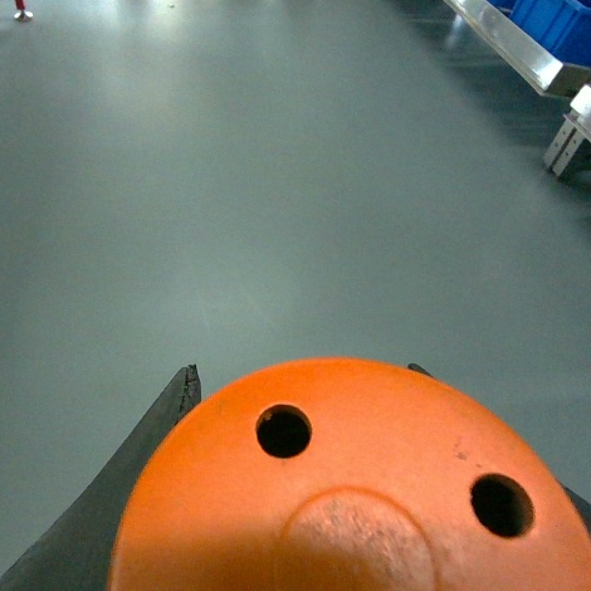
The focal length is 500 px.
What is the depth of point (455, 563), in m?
0.060
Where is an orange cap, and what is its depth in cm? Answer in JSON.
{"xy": [357, 489], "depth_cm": 6.6}
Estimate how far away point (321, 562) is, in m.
0.061
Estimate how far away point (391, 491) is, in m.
0.066
